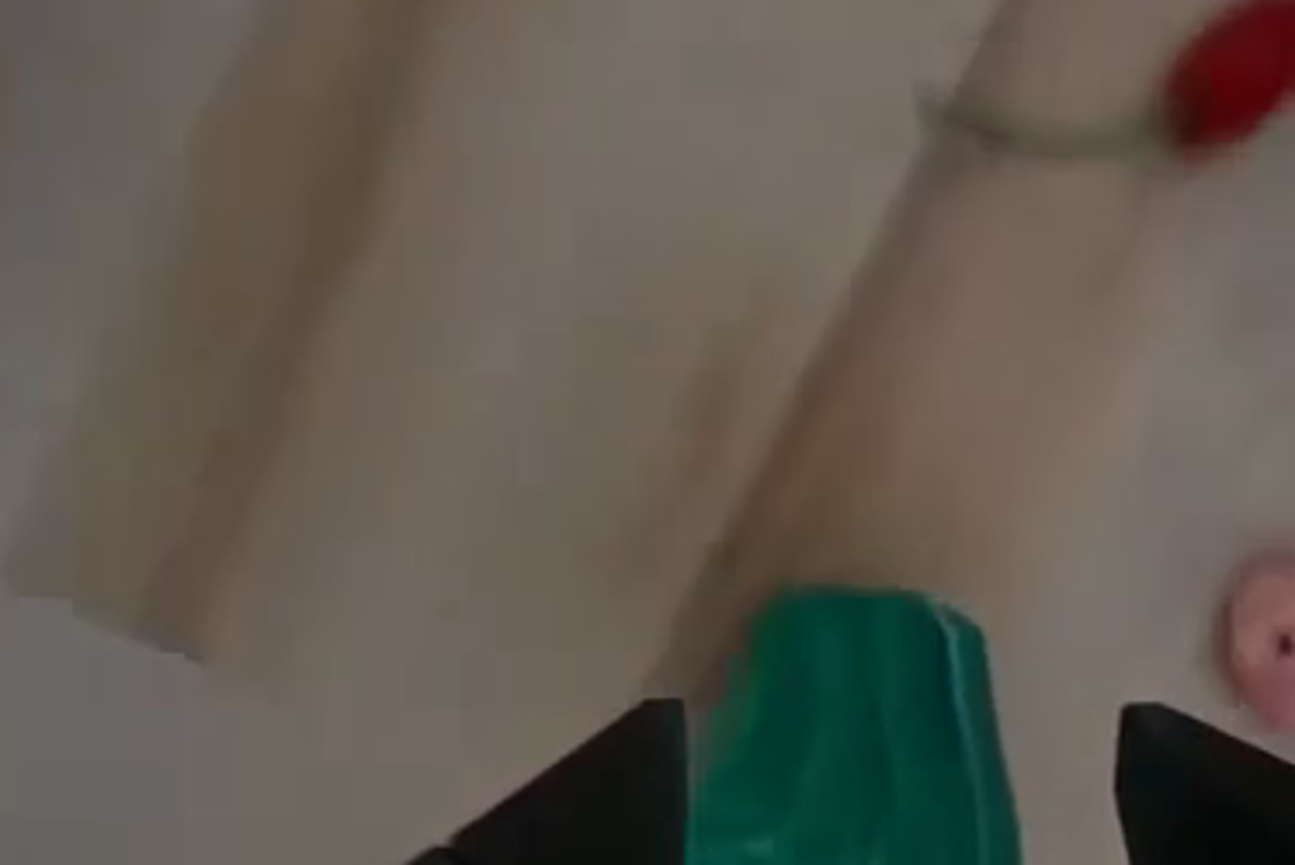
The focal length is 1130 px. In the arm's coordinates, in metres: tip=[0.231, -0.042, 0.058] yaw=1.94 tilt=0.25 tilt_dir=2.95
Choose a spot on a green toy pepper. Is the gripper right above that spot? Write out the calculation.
Green toy pepper: pixel (862, 783)
Going straight down, the gripper lands at: (825, 653)
Gap right in the image ≈ 0.002 m
Gap up in the image ≈ -0.016 m
Image right, in the arm's axes = (cos(yaw), sin(yaw)) = (cos(1.94), sin(1.94)) = (-0.361, 0.933)
Image up, in the arm's axes = (-sin(yaw), cos(yaw)) = (-0.933, -0.361)
Move = gap right × image right + gap up × image up = 0.002 × (-0.361, 0.933) + (-0.016) × (-0.933, -0.361) = (0.014, 0.008) m
New position = tip + move = (0.231, -0.042) + (0.014, 0.008) = (0.245, -0.034) m
Length of the move = √(0.014² + 0.008²) = 0.016 m
Lined up (within 0.02 m)? 0.016 < 0.02, so yes
